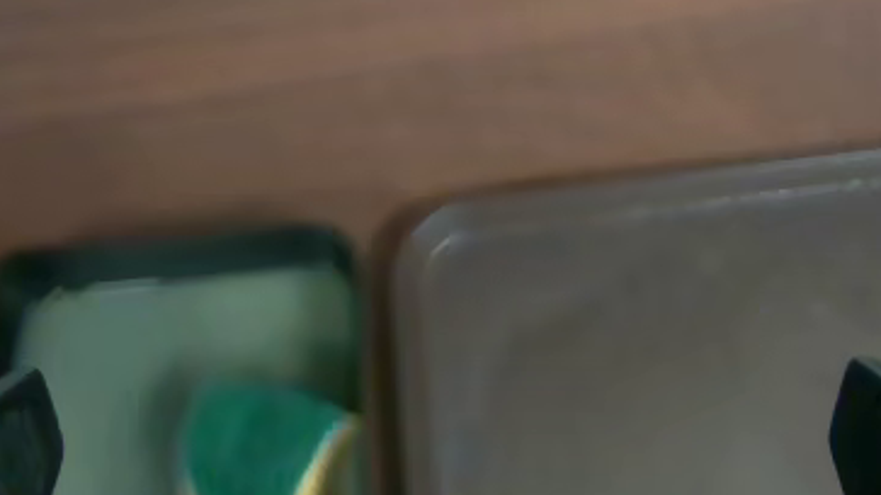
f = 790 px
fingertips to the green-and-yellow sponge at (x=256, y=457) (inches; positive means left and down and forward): (3.3, 7.9, 6.6)
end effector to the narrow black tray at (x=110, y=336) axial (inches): 9.4
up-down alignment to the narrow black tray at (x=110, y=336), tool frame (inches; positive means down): 7.7
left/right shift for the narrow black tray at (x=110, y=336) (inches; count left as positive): 6.8
